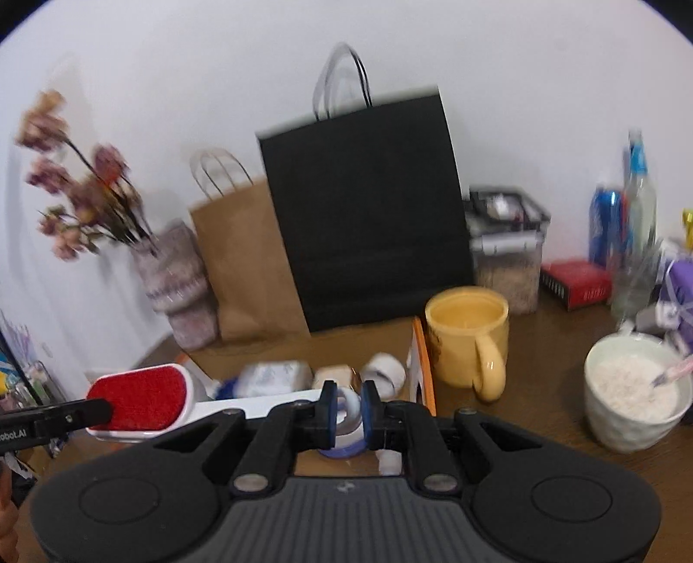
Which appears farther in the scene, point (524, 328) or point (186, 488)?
point (524, 328)

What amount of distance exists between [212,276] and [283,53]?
0.432 m

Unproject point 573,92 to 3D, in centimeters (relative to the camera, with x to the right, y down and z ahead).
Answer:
(35.9, -35.0, 32.5)

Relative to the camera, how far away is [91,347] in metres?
0.929

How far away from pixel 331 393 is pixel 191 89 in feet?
2.058

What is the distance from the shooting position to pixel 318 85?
41.8cm

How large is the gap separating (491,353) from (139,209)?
2.266 ft

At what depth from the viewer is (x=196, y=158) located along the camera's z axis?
51.5cm

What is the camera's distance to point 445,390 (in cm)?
34.6

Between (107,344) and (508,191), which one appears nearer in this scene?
(508,191)

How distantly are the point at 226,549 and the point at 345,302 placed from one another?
0.438 m

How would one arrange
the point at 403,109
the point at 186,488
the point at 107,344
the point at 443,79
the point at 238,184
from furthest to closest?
the point at 107,344, the point at 238,184, the point at 443,79, the point at 403,109, the point at 186,488

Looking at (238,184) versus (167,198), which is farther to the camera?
(167,198)

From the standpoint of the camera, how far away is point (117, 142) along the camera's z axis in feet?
1.698

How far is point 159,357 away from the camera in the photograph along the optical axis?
2.007ft

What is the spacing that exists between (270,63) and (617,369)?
25.11 inches

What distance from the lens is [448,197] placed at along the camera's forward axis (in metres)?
0.367

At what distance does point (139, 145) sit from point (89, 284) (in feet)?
1.676

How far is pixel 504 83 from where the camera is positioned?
0.357 m

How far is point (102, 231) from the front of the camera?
495 mm

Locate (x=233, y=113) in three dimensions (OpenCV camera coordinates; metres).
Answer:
(-0.202, -0.350, 0.462)

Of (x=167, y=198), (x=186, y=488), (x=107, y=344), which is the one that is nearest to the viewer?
(x=186, y=488)

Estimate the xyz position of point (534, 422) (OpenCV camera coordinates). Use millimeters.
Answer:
(184, 109, 267)
